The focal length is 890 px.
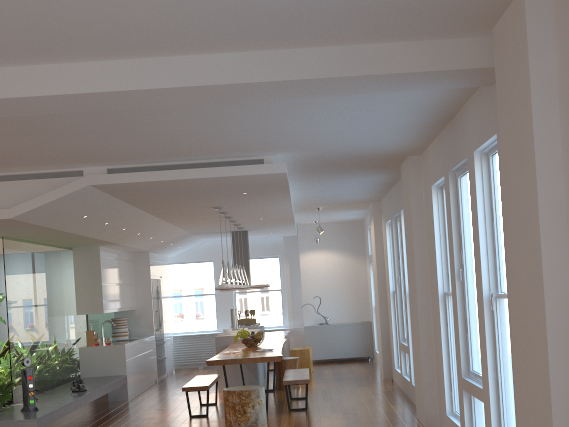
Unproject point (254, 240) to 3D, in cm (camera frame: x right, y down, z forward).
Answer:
(-61, 55, 1804)

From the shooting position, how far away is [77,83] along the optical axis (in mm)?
5040

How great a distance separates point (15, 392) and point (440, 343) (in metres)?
4.93

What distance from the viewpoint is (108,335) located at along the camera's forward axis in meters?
14.9

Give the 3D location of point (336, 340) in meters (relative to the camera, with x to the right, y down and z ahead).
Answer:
(1.00, 2.44, 16.87)

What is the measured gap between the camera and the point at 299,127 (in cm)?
693

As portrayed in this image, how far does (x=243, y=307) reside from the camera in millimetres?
18035

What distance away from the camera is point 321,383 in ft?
43.7

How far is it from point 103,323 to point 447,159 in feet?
27.3

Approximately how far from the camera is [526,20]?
4.16 metres

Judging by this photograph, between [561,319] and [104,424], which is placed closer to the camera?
[561,319]

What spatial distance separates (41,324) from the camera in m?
11.2

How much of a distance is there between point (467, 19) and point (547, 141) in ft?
2.97

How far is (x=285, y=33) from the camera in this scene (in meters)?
4.72

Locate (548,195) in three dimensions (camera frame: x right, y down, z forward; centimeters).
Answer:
(122, -8, 409)

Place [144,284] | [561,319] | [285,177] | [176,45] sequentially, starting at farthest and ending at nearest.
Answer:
[144,284]
[285,177]
[176,45]
[561,319]

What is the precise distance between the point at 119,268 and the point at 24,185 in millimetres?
6047

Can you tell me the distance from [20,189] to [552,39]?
558 centimetres

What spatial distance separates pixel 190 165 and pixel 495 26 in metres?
4.11

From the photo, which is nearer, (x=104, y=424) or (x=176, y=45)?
(x=176, y=45)

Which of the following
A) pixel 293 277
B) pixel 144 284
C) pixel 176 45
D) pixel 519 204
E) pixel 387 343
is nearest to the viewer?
pixel 519 204

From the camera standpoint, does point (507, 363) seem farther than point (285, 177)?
No

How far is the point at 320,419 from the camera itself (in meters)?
9.67
